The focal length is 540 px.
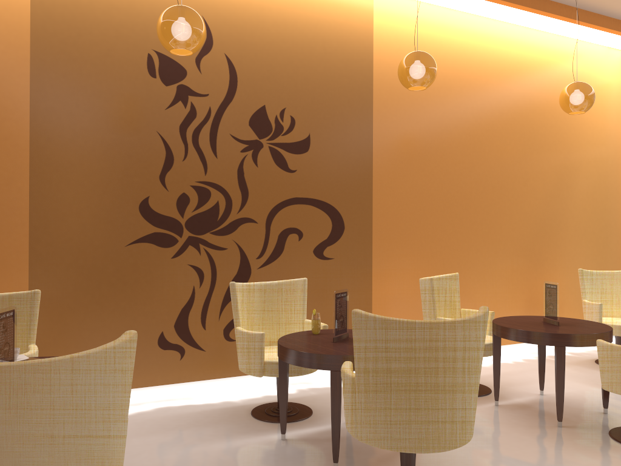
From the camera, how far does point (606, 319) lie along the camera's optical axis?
591 centimetres

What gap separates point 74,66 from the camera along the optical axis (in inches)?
167

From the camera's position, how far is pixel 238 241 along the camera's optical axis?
484 centimetres

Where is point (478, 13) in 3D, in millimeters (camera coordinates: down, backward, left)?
(-2470, -6041, -1884)

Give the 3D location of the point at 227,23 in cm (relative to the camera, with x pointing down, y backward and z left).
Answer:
(-187, -480, 74)

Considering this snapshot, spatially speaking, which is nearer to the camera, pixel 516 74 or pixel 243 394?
pixel 243 394

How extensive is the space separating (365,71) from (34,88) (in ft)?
9.91

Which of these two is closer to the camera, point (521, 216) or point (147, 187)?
point (147, 187)

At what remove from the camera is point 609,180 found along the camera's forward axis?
7108 mm

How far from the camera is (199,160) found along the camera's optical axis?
15.4 ft

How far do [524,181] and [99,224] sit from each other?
4774 mm

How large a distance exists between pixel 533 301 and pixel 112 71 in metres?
5.25

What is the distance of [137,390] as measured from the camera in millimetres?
4565

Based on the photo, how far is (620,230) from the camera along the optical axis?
720 centimetres

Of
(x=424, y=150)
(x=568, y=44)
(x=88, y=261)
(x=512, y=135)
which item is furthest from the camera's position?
(x=568, y=44)

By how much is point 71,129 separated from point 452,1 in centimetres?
407

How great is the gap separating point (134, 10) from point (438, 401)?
152 inches

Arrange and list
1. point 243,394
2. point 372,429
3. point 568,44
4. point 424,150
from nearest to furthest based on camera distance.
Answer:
point 372,429 < point 243,394 < point 424,150 < point 568,44

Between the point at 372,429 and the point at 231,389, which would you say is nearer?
the point at 372,429

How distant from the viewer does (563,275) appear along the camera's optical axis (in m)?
6.71

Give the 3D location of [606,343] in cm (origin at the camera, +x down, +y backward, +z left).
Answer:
(73, -356, -196)

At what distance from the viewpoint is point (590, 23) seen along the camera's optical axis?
20.6ft

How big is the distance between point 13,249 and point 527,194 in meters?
5.43
